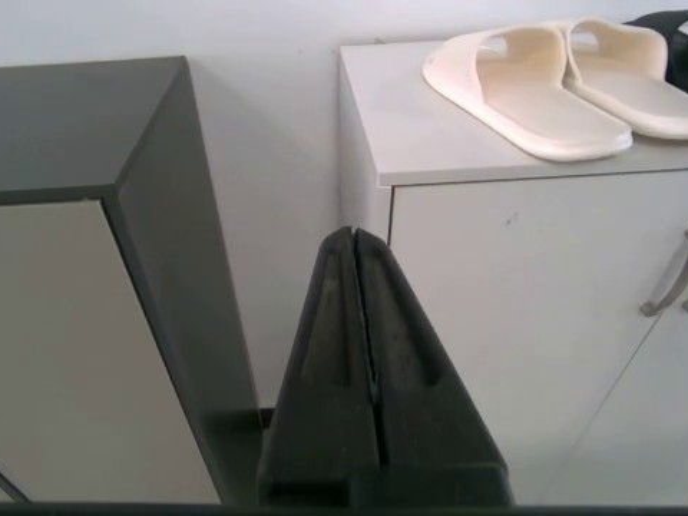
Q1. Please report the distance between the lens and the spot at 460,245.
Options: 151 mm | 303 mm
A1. 303 mm

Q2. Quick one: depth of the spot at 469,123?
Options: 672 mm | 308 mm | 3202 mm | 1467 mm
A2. 308 mm

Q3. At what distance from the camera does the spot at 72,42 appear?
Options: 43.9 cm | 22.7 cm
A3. 43.9 cm

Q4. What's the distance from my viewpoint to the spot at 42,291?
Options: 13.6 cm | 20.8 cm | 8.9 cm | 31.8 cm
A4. 31.8 cm

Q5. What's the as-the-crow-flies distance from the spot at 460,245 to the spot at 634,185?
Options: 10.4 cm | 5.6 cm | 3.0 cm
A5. 10.4 cm

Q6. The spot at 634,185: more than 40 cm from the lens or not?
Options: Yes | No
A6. No

